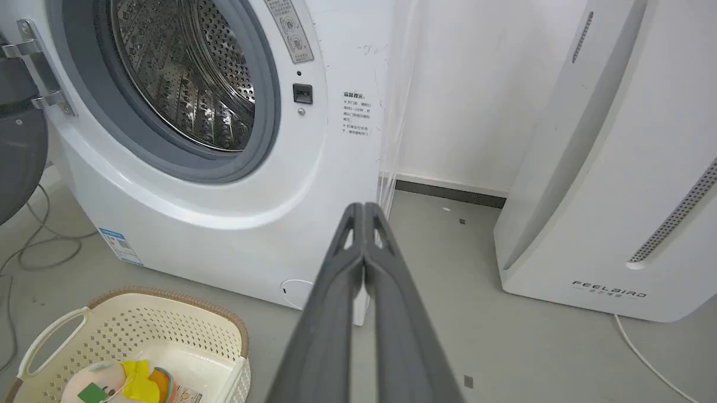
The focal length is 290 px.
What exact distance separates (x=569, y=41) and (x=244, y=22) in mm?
701

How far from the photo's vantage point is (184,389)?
509 millimetres

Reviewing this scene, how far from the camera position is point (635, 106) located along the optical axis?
0.372 meters

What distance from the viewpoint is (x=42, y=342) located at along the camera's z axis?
410mm

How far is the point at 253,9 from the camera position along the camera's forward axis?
28.9 centimetres

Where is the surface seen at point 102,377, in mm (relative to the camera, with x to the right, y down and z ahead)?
(-345, 238, 377)

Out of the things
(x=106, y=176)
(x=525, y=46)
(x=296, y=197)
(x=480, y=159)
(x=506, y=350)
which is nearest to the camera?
(x=296, y=197)

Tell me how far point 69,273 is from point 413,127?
0.974 metres

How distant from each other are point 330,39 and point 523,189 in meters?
0.547

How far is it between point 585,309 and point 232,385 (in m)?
0.742

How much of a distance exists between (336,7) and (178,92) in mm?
423

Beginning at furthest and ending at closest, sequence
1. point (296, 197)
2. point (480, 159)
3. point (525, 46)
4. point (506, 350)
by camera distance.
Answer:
point (480, 159), point (525, 46), point (506, 350), point (296, 197)

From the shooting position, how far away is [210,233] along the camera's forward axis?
1.680 feet

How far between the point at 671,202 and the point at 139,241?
971mm

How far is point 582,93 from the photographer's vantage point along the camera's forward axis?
439mm

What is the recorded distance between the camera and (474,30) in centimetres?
66.7

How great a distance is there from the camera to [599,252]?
52.6 centimetres

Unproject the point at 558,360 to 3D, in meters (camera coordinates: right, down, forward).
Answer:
(0.400, 0.319, 0.570)

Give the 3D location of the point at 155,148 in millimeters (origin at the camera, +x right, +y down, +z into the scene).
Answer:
(-337, -87, 472)

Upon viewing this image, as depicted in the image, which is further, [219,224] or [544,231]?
[544,231]

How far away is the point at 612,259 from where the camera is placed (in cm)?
52.9

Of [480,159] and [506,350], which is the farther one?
[480,159]

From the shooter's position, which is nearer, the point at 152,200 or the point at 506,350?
the point at 152,200
